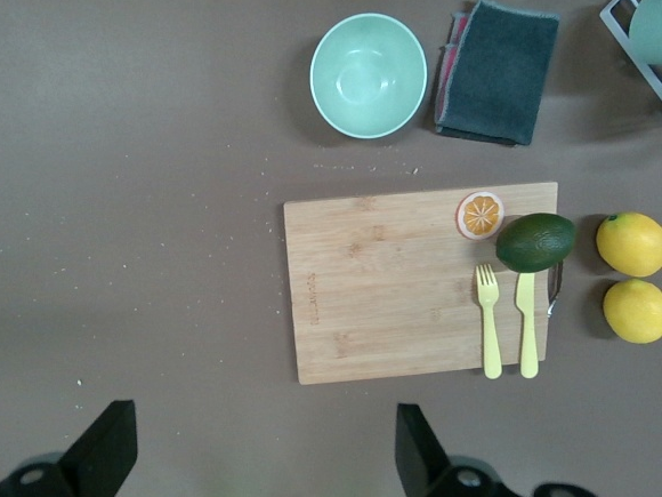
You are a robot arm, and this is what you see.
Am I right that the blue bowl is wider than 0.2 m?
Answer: nope
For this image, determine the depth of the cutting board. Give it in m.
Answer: 0.545
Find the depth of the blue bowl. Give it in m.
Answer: 0.479
